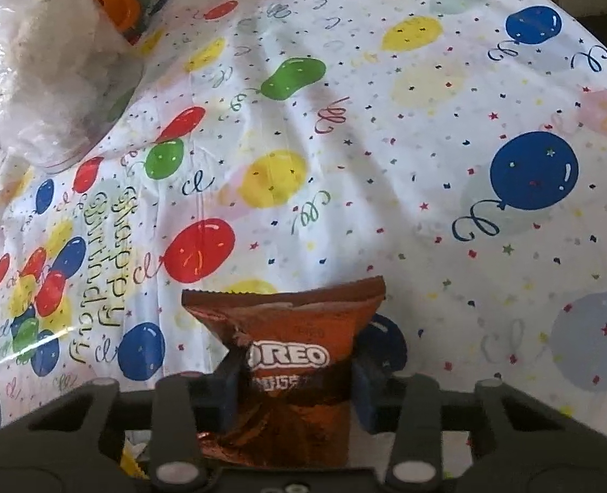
Tell me the distance between the surface at (518, 233) and the surface at (217, 308). Answer: 13.5 centimetres
Is the surface at (518, 233) more in the foreground than the surface at (217, 308)? Write 1 for yes and 0 for no. Answer: 0
Quick one: depth of the surface at (428, 161)? Answer: 20.0 centimetres
Length of the straight line joining the surface at (473, 84) and the surface at (162, 103)? Answer: 26.1 centimetres
Of the two, the surface at (149, 369) and the surface at (162, 103), which one is farther back? Answer: the surface at (162, 103)
Going by depth from the camera, is the surface at (482, 308) the nearer one relative to the surface at (473, 84)? Write 1 for yes and 0 for no. Answer: 1
